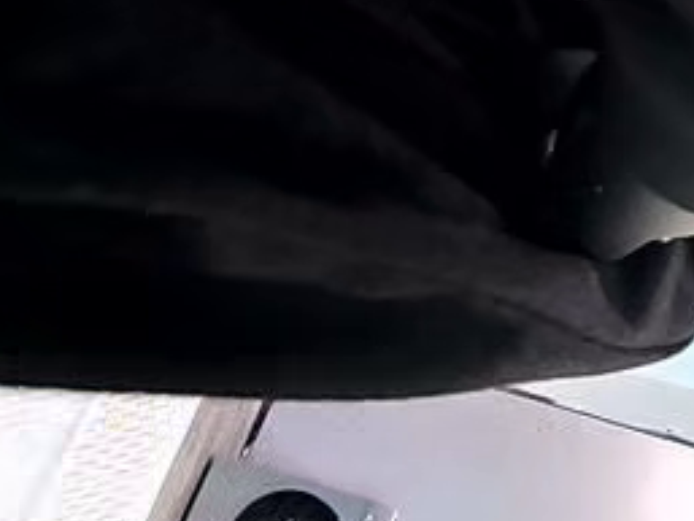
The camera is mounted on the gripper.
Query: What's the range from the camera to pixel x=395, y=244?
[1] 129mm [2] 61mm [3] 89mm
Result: 1
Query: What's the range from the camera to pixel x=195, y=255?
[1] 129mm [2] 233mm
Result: 1
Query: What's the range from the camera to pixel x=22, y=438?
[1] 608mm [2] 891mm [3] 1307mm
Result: 1
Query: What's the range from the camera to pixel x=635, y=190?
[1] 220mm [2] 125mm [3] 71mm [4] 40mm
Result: 2
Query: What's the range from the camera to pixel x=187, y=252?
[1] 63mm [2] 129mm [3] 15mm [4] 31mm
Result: 2
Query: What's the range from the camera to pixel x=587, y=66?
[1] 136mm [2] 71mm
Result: 1
